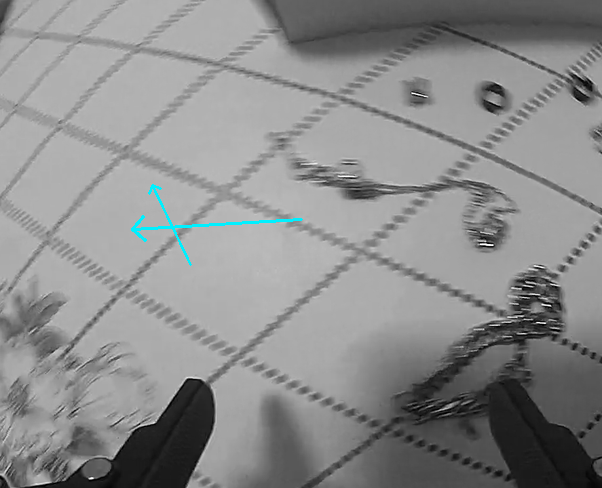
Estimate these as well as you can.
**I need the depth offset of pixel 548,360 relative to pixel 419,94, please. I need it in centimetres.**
-3.2cm

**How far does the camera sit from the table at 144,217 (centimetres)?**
18.1cm

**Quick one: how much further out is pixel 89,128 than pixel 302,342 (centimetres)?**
4.7cm

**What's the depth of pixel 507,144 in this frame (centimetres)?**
15.2cm

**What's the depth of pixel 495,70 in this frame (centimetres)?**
16.0cm

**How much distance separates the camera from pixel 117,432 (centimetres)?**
16.3cm

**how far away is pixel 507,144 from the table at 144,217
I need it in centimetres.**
16.0cm

